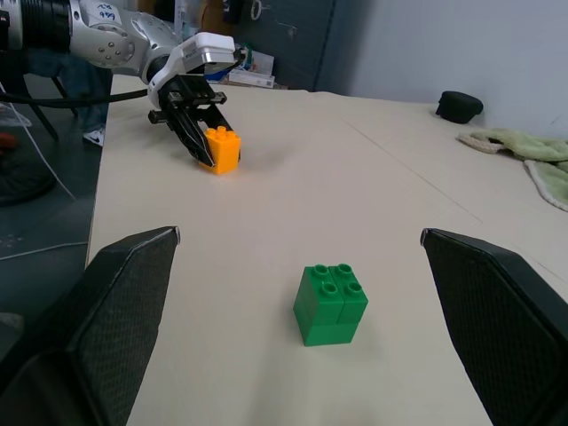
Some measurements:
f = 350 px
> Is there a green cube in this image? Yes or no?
yes
